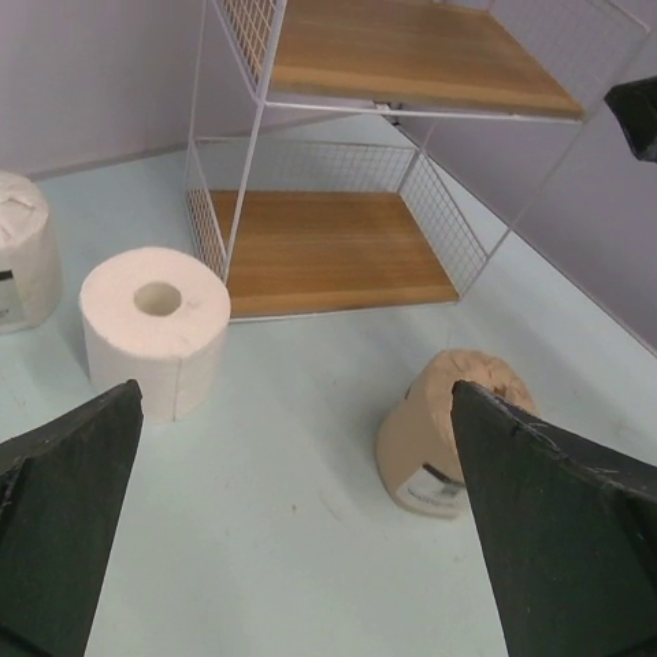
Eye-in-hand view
If x increases rightward in the image, is the image x of the tan roll located at [415, 448] minus the image x of the bare white roll located at [153, 307] positive or negative?
Answer: positive
Which side of the image, right or left, is nearer to the bare white roll located at [153, 307]?
Answer: left
